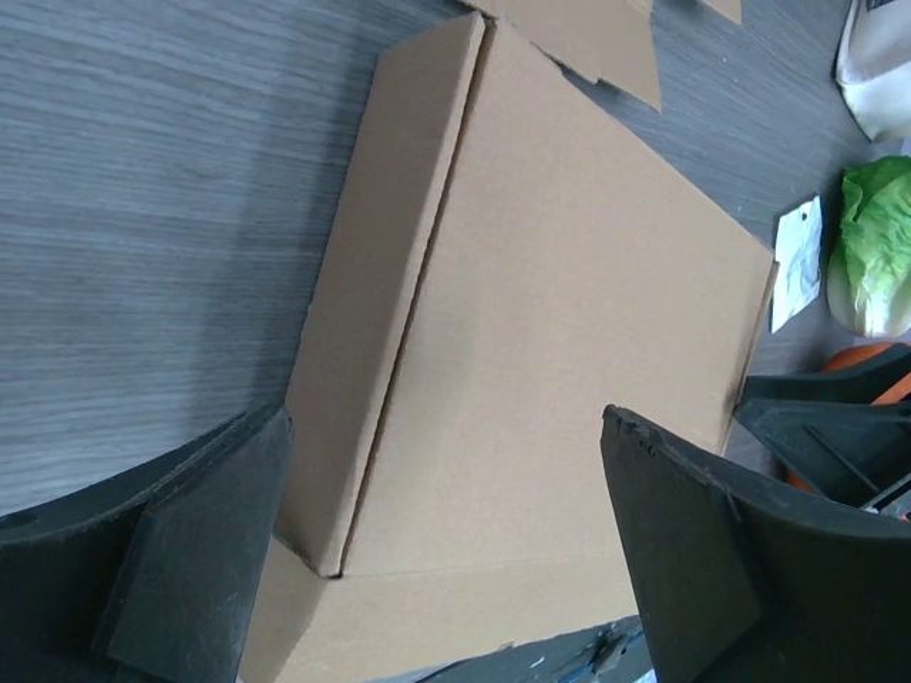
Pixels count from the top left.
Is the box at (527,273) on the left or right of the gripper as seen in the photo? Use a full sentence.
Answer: Relative to the gripper, the box at (527,273) is on the right.
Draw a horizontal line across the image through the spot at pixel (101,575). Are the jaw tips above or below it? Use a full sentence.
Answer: In the image, the jaw tips are above the spot at pixel (101,575).
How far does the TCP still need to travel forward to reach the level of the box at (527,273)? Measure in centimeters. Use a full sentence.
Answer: Along where the gripper points, the separation between its tips and the box at (527,273) is 6.5 centimeters.
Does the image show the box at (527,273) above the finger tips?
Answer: Yes.
